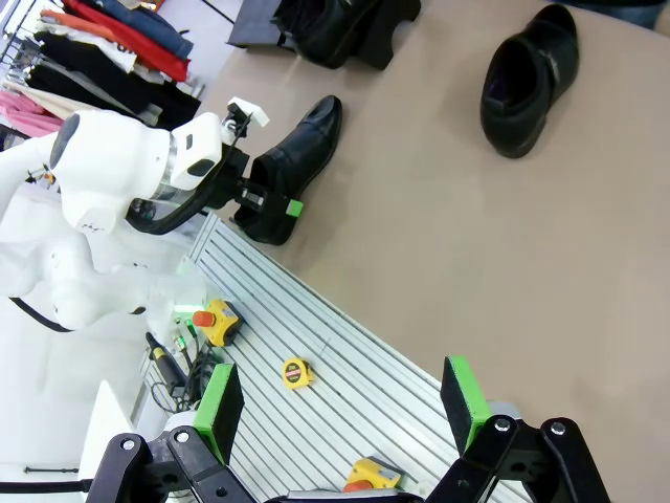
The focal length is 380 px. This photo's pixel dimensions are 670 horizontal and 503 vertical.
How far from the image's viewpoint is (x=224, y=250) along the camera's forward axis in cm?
93.9

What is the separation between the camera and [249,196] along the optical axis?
1.595 feet

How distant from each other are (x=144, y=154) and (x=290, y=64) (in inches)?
19.00

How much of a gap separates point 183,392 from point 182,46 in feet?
4.923

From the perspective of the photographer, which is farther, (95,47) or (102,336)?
(102,336)

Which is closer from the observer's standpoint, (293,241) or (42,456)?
(293,241)

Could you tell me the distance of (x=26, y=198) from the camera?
1.300 metres

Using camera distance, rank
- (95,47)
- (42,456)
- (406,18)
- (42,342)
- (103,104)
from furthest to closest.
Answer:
(42,456) > (42,342) > (103,104) > (95,47) > (406,18)

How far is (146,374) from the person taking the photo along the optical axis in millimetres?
1003

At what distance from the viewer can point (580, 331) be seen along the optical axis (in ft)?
1.187

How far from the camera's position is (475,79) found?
496 mm

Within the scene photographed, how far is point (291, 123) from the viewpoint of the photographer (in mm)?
691

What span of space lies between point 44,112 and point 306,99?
54.45 inches

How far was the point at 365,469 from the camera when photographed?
0.547m

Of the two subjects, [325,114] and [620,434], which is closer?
[620,434]

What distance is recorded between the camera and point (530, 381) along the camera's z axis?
383 mm

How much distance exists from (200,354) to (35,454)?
6.966 feet

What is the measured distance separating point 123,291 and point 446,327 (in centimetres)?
66.6

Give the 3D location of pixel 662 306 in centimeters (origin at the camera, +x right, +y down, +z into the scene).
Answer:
(36.5, 5.5, 30.9)

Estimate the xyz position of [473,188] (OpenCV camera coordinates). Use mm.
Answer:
(181, -91, 471)

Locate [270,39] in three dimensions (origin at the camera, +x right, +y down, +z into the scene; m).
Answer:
(-0.134, -0.451, 0.691)

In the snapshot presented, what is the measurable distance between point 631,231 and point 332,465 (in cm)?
62.5

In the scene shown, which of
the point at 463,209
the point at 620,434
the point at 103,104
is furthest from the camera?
the point at 103,104
